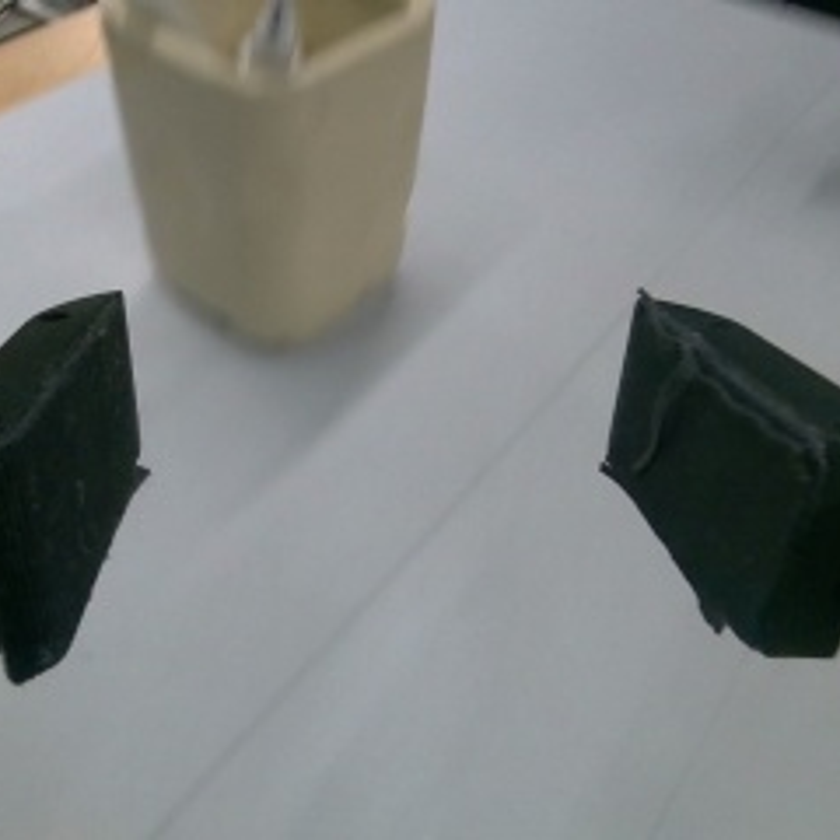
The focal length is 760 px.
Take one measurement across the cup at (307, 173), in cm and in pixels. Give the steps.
Physical size ≈ 9.5 cm
Edge pixels: (131, 173), (414, 173)
Apparent size = 414 − 131 = 283 px
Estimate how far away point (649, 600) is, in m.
0.223
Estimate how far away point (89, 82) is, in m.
0.391
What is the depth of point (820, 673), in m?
0.211
